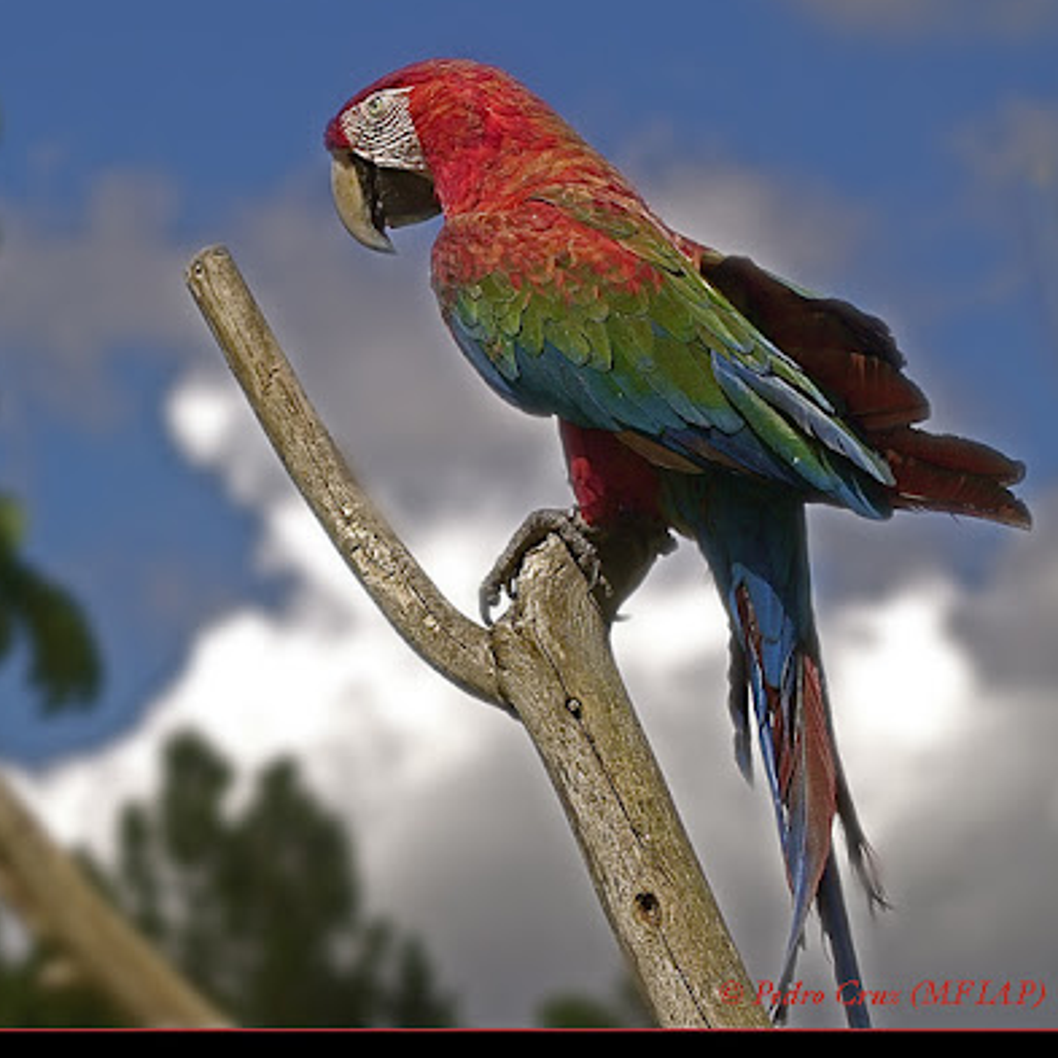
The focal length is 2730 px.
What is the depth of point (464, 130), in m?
1.875
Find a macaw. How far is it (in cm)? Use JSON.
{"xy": [666, 407], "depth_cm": 171.7}
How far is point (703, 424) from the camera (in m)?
1.708
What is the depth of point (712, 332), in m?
1.722
